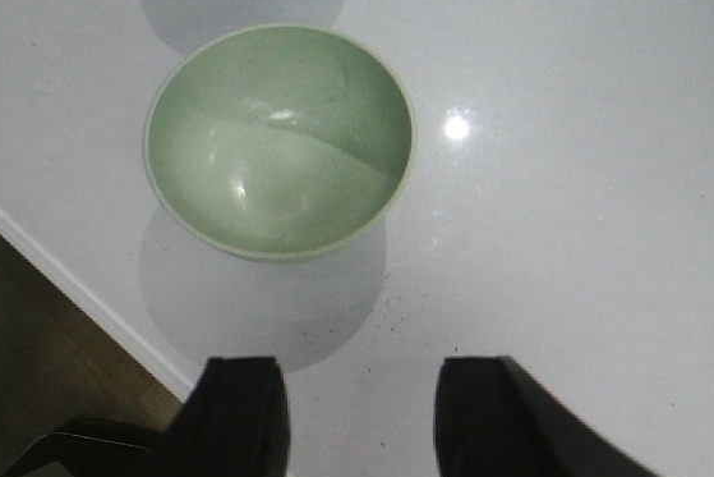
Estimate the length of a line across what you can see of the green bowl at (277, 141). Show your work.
Actual size ~ 12.7 cm
Edge pixels: (144, 143), (411, 143)
Apparent size = 411 - 144 = 267 px
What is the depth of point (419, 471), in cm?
30.9
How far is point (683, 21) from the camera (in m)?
0.414
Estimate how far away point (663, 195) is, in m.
0.366
